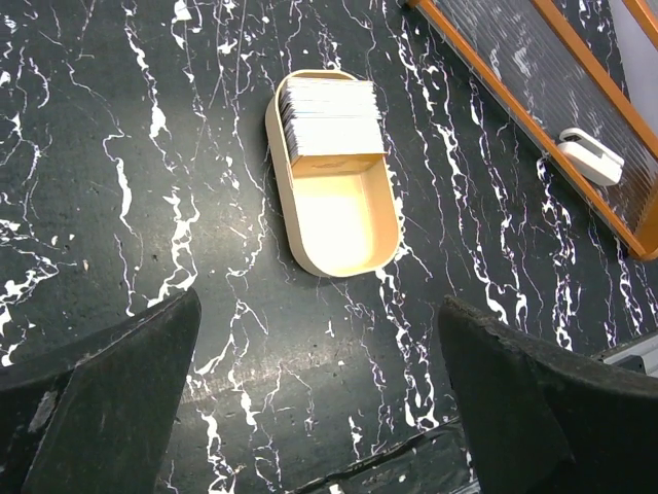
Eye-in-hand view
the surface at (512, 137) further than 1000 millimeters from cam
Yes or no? No
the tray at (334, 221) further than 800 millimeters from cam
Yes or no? No
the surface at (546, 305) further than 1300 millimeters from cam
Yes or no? No
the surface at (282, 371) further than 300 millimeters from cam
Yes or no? Yes
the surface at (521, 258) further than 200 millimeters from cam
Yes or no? Yes
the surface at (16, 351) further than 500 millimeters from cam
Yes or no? No
